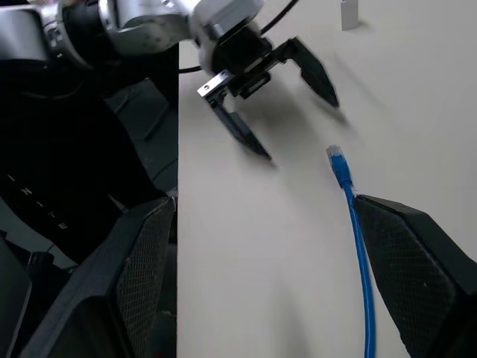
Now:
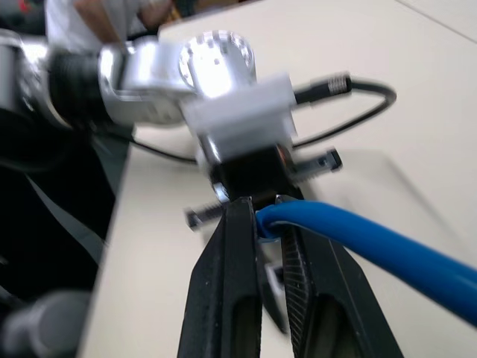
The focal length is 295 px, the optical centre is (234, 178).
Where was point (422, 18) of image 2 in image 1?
out of view
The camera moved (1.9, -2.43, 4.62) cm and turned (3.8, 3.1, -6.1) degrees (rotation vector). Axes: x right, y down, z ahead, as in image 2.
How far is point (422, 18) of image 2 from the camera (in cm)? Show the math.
In image 1: out of view, so can't triangulate
Depth by eye ≈ 37.6 cm
